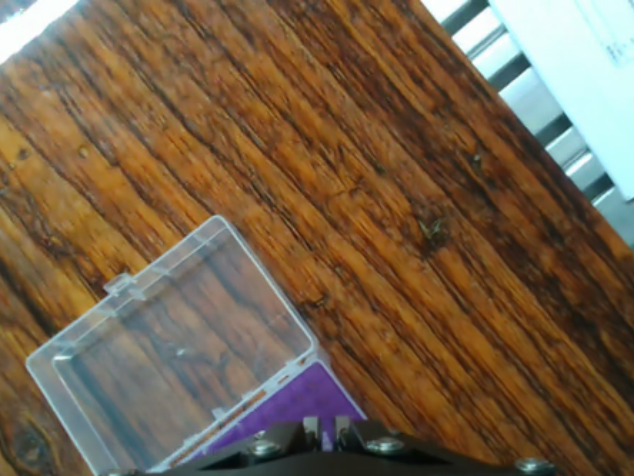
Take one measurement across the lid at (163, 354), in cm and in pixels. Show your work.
True size ~ 13.4 cm
Opposite edges: (64, 427), (269, 278)
Apparent size = sqrt((269 - 64)**2 + (427 - 278)**2) = 253 px
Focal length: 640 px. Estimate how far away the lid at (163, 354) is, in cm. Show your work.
Distance = focal length * true size / apparent size = 640 * 13.4 / 253 = 33.9 cm
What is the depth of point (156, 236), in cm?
35.3
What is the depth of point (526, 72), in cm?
35.4
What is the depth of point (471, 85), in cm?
35.3
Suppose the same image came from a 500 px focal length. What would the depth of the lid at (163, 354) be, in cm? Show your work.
Distance = focal length * true size / apparent size = 500 * 13.4 / 253 = 26.5 cm
